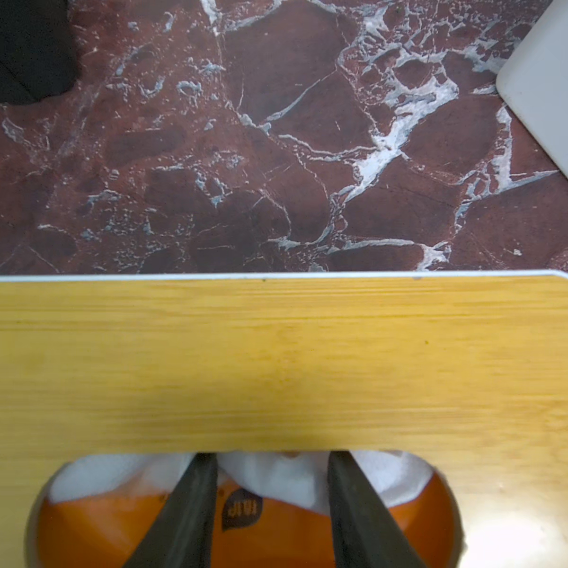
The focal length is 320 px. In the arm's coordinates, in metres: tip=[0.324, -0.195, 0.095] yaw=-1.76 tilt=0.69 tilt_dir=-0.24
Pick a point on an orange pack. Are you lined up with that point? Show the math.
Orange pack: pixel (290, 536)
Going straight down, the gripper lands at: (272, 462)
Gap right in the picture ≈ 0.006 m
Gap up in the picture ≈ -0.020 m
Picture right, in the arm's axes = (cos(yaw), sin(yaw)) = (cos(-1.76), sin(-1.76)) = (-0.188, -0.982)
Picture up, in the arm's axes = (-sin(yaw), cos(yaw)) = (0.982, -0.188)
Move = gap right × picture right + gap up × picture up = 0.006 × (-0.188, -0.982) + (-0.020) × (0.982, -0.188) = (-0.021, -0.002) m
Target = tip + move = (0.324, -0.195) + (-0.021, -0.002) = (0.303, -0.197) m
Length of the move = √((-0.021)² + (-0.002)²) = 0.021 m
Lined up (within 0.02 m)? 0.021 ≥ 0.02, so no
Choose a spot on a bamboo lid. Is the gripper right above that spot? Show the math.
Bamboo lid: pixel (240, 353)
Going straight down, the gripper lands at: (272, 462)
Gap right in the picture ≈ -0.009 m
Gap up in the picture ≈ 0.030 m
Picture right, in the arm's axes = (cos(yaw), sin(yaw)) = (cos(-1.76), sin(-1.76)) = (-0.188, -0.982)
Picture up, in the arm's axes = (-sin(yaw), cos(yaw)) = (0.982, -0.188)
Move = gap right × picture right + gap up × picture up = -0.009 × (-0.188, -0.982) + 0.030 × (0.982, -0.188) = (0.031, 0.003) m
Target = tip + move = (0.324, -0.195) + (0.031, 0.003) = (0.355, -0.192) m
Length of the move = √(0.031² + 0.003²) = 0.031 m
Lined up (within 0.02 m)? 0.031 ≥ 0.02, so no
